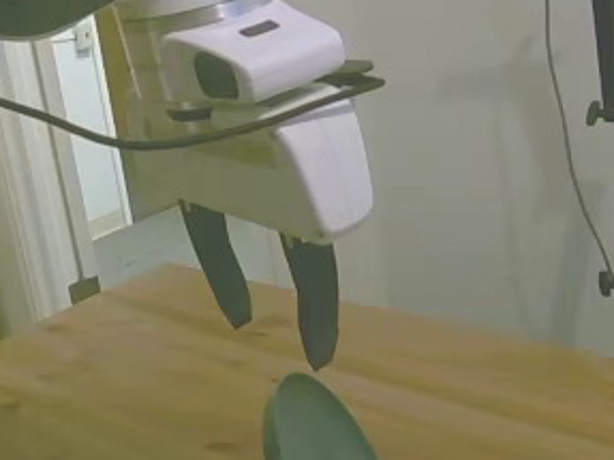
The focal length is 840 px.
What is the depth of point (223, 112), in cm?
43.1
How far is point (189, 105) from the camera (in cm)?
46.0
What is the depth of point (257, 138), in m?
0.438
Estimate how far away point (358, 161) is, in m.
0.425
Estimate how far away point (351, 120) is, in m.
0.423
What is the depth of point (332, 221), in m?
0.418
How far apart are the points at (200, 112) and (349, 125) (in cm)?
8.7
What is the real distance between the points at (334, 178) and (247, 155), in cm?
6.0
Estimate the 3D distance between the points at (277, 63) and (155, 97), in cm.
8.4
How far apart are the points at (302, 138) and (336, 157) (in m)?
0.022
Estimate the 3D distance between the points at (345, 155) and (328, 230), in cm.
3.8
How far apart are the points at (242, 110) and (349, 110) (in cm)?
5.4
